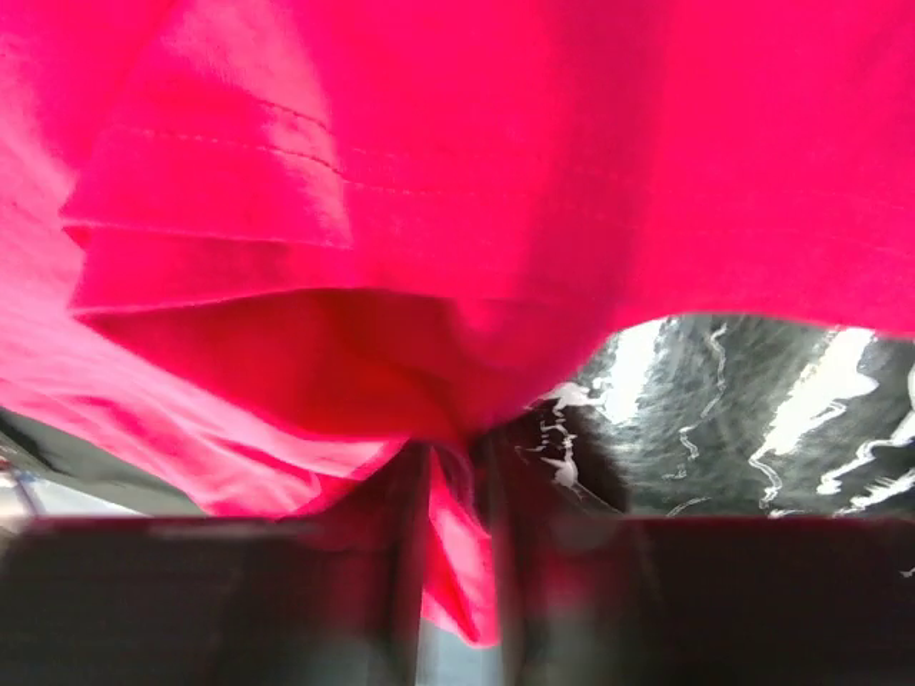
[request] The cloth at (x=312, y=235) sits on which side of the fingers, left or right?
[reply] left
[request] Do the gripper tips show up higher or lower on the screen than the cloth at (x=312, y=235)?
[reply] lower
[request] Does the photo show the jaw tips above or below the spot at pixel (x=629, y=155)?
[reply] below
